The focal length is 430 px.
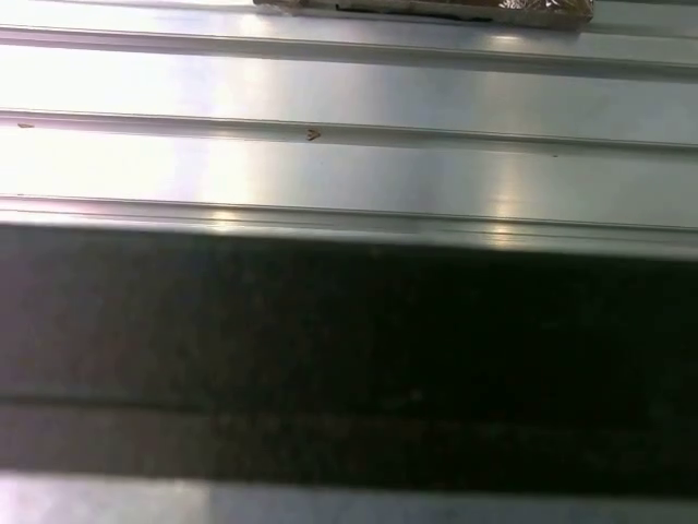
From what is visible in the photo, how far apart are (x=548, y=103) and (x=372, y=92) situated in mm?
84

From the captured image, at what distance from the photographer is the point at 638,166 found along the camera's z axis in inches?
7.92

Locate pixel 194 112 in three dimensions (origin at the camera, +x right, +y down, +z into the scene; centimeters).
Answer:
(-7.1, -7.2, 20.2)

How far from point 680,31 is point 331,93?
0.573 feet

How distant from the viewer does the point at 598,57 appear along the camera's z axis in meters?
0.207

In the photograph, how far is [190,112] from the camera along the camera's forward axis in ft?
0.662

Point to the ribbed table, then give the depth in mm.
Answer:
[349,164], 200 mm

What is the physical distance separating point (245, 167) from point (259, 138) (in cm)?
1.6

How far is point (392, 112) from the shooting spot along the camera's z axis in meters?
0.204

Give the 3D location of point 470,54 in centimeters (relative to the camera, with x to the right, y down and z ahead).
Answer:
(5.9, -10.2, 20.5)

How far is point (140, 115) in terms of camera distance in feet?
0.655

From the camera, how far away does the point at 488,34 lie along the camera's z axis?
0.206m

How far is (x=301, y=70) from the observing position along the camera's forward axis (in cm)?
20.4

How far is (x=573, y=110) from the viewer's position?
0.675ft

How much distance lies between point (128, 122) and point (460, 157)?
0.156 meters
